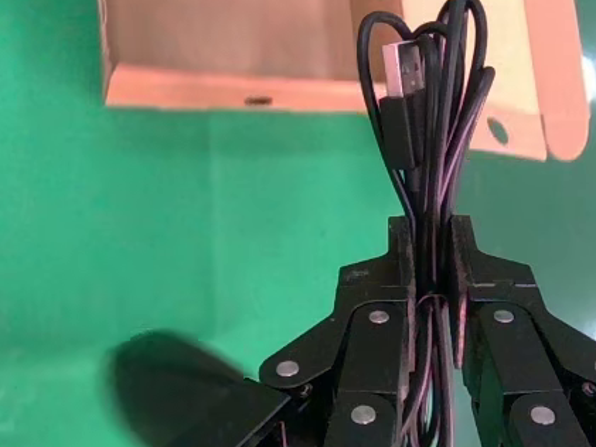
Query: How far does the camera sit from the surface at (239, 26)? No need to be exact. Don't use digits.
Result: Sixteen inches
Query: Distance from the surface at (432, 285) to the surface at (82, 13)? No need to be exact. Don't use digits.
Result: Thirteen inches
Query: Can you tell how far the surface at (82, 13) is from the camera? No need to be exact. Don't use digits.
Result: Fifteen inches
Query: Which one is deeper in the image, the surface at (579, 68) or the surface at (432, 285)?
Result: The surface at (579, 68)
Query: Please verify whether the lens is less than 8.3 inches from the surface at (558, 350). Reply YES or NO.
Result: YES
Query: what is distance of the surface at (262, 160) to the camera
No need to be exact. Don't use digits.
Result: Sixteen inches
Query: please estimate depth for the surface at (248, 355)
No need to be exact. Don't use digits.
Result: Sixteen inches
